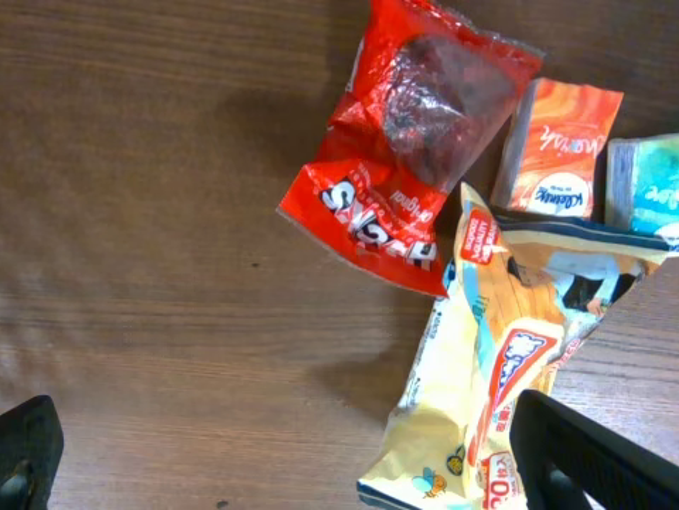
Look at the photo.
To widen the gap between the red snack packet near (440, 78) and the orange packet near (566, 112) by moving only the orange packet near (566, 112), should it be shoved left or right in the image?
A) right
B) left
A
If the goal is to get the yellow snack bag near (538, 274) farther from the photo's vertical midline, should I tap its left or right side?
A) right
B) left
B
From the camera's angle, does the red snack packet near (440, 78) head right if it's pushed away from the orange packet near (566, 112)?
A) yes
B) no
B
